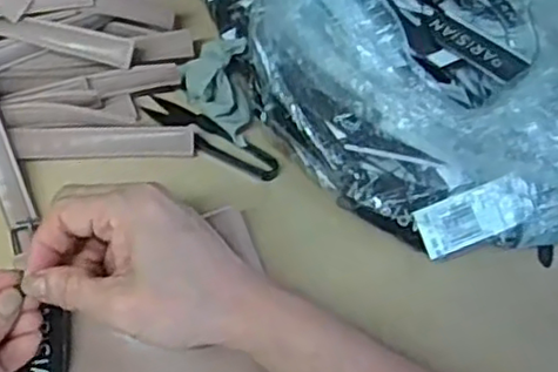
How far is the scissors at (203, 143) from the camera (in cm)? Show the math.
Edges: (140, 102), (277, 176)
Real span across the view ≈ 10.3 cm
Span in the image = √((277 − 140)² + (176 − 102)²) = 156 px
Focal length ≈ 750 px
Distance = focal length × real span / span in the image = 750 × 10.3 / 156 = 49.5 cm
